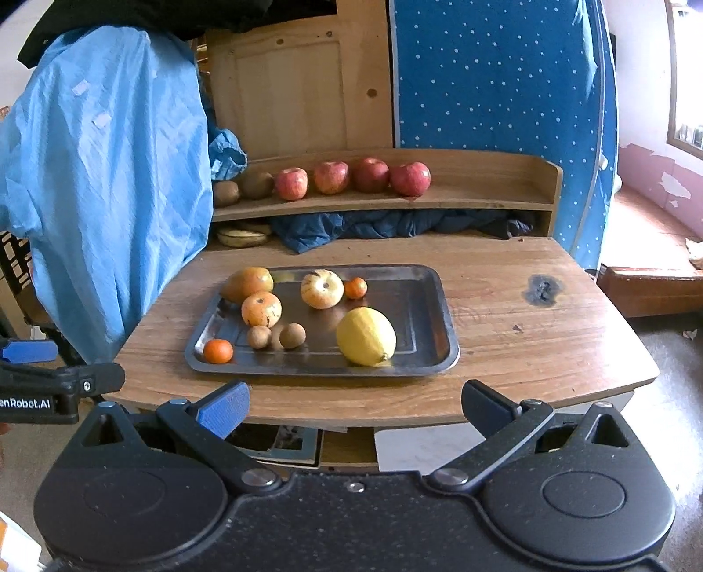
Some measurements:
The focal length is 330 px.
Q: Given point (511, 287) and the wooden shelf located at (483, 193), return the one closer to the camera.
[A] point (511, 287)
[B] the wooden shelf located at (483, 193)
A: [A]
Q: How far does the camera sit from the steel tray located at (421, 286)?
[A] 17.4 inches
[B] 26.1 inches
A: [A]
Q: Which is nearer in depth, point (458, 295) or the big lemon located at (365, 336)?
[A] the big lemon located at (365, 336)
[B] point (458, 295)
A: [A]
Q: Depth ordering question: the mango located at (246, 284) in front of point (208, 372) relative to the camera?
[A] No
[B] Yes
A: [A]
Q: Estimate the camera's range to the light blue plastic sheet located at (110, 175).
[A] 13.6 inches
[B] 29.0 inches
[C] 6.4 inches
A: [A]
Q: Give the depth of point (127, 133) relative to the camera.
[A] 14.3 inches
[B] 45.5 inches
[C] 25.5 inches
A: [A]
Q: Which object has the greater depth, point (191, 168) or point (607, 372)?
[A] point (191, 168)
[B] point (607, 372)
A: [A]
